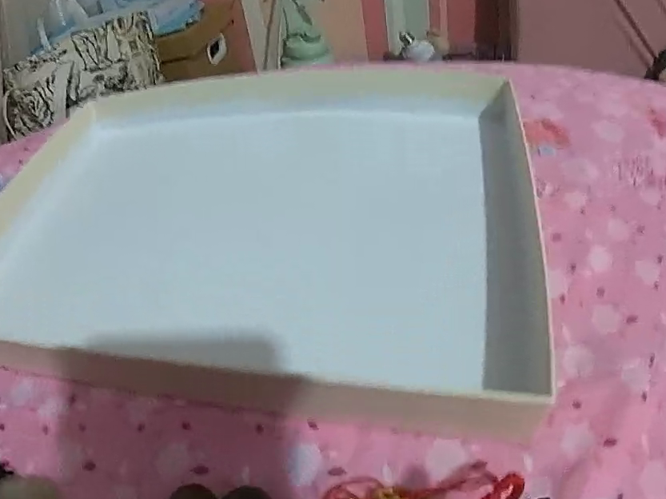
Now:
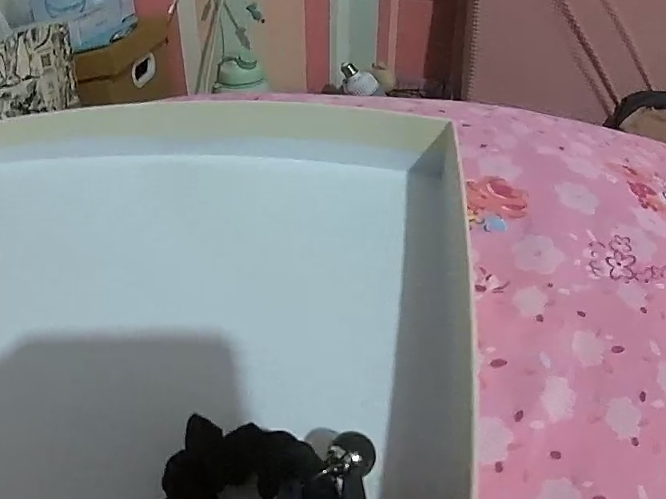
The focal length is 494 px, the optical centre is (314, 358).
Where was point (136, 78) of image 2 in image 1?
[211, 57]
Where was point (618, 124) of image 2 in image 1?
[657, 75]
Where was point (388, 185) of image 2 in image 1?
[463, 127]
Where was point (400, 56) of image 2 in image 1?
[452, 23]
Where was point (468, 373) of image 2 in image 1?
[535, 226]
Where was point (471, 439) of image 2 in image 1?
[541, 257]
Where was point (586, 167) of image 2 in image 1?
[615, 109]
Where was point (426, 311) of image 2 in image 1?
[503, 205]
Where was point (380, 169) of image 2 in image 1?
[454, 116]
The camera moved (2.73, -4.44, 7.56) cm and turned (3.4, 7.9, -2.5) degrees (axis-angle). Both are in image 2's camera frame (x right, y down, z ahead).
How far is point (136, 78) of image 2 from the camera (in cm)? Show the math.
Match in image 1: (211, 57)
Lens distortion: too large to triangulate
Depth: about 68.6 cm
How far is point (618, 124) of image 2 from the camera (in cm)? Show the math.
Match in image 1: (657, 75)
Lens distortion: too large to triangulate
Depth: about 70.1 cm
